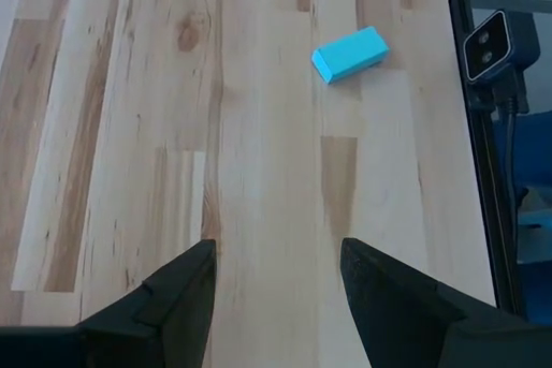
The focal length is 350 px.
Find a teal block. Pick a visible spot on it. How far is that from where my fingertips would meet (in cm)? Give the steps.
Where the fingertips would meet: at (283, 257), depth ≈ 11.0 cm
Teal block: at (340, 58), depth ≈ 29.9 cm
Forward = object depth − fingertip depth = 29.9 − 11.0 = 18.9 cm
Right of the fingertips ≈ 6.7 cm
Down from the fingertips ≈ -13.8 cm
Distance = √(forward² + right² + down²) = √(18.9² + 6.7² + (-13.8)²) = 24.3 cm
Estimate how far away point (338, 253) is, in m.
0.269
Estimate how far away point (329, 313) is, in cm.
25.7
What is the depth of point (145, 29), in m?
0.311
